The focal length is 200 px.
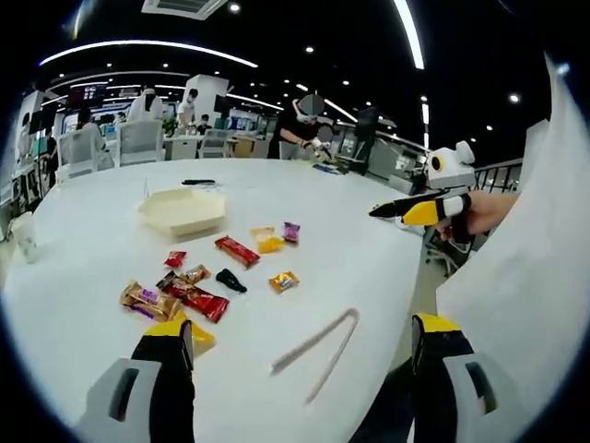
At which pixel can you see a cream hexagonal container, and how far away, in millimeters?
(182, 209), 399 millimeters

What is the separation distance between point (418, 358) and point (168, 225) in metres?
0.364

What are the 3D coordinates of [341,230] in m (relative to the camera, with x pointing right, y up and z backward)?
(0.115, -0.003, -0.515)

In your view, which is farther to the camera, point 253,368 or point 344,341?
point 344,341

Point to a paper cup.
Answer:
[22,235]

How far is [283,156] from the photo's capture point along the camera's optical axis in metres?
1.600

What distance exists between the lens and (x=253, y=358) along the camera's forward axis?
0.166 m

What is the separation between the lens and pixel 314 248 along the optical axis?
399mm

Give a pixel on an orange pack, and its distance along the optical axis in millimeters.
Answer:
[283,281], 274 millimeters

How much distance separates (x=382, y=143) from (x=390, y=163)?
66.2 centimetres

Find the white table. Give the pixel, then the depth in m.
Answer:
(370, 257), 0.415 m

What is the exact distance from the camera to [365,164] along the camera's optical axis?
2115 mm

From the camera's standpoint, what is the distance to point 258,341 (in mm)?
186

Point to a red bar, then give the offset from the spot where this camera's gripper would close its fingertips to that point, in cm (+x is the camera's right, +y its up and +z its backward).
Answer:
[237,251], offset (-9.8, 1.4, -18.4)

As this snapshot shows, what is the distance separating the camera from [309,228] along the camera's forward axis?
1.567 feet

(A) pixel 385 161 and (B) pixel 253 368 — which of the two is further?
(A) pixel 385 161

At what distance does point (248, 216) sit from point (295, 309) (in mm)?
282

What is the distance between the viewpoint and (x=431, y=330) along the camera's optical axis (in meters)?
0.073

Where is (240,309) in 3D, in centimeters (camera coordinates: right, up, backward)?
(-7.3, -10.0, -22.1)

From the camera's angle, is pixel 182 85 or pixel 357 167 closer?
pixel 357 167

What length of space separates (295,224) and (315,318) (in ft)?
0.912

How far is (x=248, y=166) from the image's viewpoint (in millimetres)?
1007
